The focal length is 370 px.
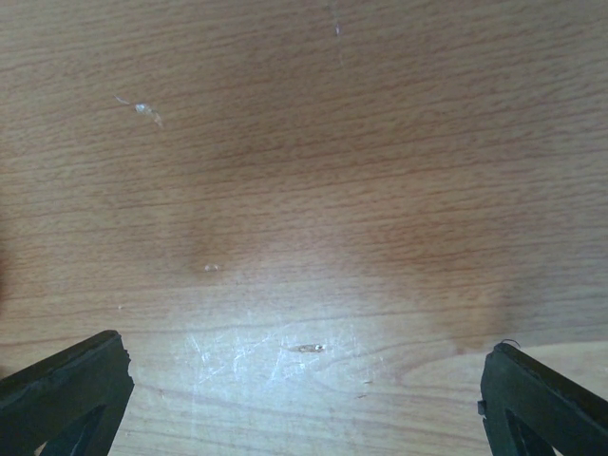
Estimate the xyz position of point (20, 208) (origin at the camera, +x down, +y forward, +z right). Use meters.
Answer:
(-0.006, 0.115, -0.089)

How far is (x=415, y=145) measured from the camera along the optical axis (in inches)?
3.58

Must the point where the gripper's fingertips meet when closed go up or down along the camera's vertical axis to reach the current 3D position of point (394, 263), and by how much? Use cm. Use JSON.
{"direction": "up", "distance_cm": 2.4}

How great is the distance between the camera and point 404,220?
3.81 inches

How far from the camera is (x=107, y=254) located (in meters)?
0.115

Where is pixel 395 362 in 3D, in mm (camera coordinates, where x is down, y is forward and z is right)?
(40, 109, 27)

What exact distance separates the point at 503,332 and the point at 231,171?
86mm

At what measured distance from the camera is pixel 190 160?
0.101m

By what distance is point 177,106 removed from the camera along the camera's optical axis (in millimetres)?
98

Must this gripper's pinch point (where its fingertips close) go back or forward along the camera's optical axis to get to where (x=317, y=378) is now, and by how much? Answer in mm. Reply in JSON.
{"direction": "forward", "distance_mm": 20}

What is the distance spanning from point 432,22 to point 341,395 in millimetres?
105

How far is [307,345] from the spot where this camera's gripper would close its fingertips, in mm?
17

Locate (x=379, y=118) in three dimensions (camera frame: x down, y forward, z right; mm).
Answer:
(-27, 90, 18)

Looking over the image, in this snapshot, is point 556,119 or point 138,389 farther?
point 138,389

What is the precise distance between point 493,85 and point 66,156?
116 millimetres

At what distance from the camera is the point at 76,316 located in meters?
0.124

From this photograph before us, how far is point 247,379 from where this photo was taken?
120 millimetres

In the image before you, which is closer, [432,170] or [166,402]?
[432,170]

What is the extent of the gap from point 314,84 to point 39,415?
0.288 ft

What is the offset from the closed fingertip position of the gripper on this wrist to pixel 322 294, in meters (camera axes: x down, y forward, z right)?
(-0.014, 0.011, 0.004)

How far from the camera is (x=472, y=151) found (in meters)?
0.089

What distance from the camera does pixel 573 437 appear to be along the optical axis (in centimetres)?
6.3

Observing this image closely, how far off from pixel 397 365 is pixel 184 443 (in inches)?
3.27

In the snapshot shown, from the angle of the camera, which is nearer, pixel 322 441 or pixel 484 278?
pixel 484 278

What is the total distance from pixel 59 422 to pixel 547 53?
125 mm
